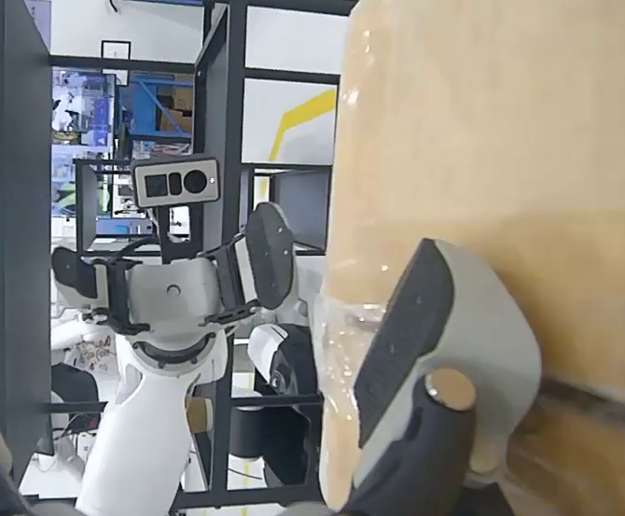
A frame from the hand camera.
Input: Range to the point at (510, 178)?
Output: 10.9 cm
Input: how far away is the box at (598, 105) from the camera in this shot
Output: 8.9 cm
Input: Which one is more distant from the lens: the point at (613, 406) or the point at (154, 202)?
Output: the point at (154, 202)
